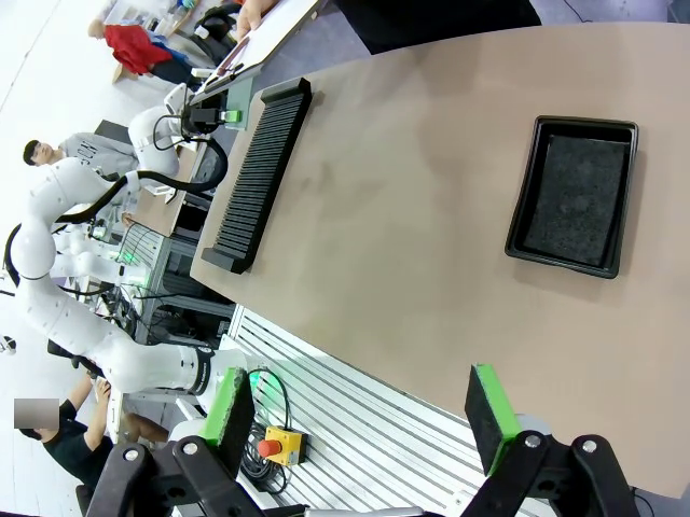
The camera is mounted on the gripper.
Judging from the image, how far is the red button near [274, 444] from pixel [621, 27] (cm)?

roughly 98.2 cm

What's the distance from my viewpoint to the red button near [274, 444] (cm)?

roughly 75.6 cm

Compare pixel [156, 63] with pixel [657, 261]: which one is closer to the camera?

pixel [657, 261]

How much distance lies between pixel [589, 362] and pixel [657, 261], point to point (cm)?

roughly 13.3 cm

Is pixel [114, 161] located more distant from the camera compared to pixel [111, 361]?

yes

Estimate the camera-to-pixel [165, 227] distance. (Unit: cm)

roughly 183.0 cm

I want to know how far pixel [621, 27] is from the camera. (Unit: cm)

roughly 37.8 cm

